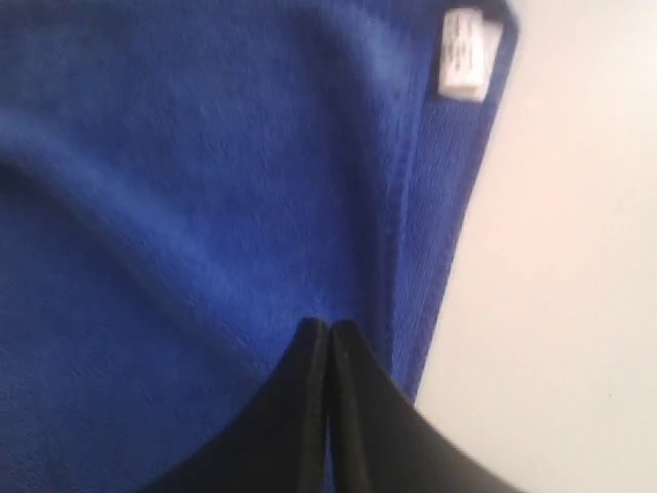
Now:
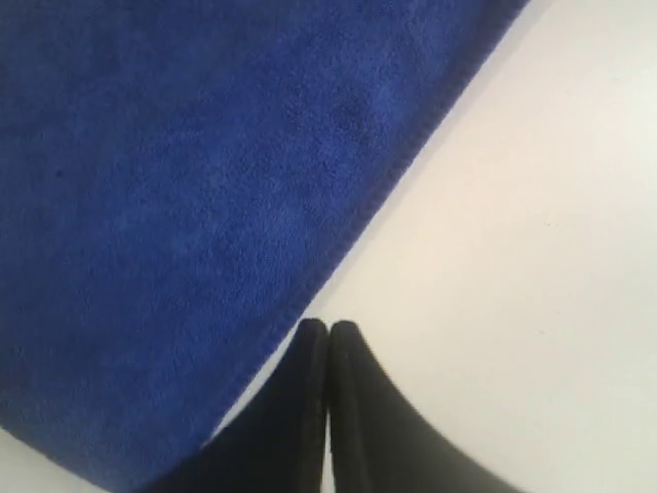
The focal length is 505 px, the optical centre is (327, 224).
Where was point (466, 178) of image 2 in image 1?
[500, 367]
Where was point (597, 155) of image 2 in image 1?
[636, 287]
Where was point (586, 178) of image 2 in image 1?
[635, 317]
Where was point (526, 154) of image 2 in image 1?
[554, 317]
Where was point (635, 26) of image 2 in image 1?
[612, 138]
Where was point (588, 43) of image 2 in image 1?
[568, 177]
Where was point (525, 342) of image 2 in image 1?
out of view
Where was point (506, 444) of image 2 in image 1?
out of view
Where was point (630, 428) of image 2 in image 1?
out of view
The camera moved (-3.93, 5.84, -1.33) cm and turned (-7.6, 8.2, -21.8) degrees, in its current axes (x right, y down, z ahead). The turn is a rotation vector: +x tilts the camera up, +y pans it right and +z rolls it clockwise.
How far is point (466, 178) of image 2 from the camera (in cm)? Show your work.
Same point in image 1: (500, 367)
Lens distortion: small
Without the rotation = (500, 367) rotated by (7.6, -8.2, 21.8) degrees = (371, 332)
Parallax in y = 332 - 178 = 154 px
Pixels from centre = 332 - 224 = 108 px
Depth = (focal length × move down - pixels from centre × move ahead) / parallax = (505 × 5.84 - 108 × (-1.33)) / 154 = (2949.2 - (-143.64)) / 154 = 3092.84 / 154 = 20.1 cm
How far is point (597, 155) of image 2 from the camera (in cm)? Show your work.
Same point in image 1: (636, 287)
Lens distortion: small
Without the rotation = (636, 287) rotated by (7.6, -8.2, 21.8) degrees = (512, 307)
Parallax in y = 307 - 155 = 152 px
Pixels from centre = 307 - 224 = 83 px
Depth = (focal length × move down - pixels from centre × move ahead) / parallax = (505 × 5.84 - 83 × (-1.33)) / 152 = (2949.2 - (-110.39)) / 152 = 3059.59 / 152 = 20.1 cm
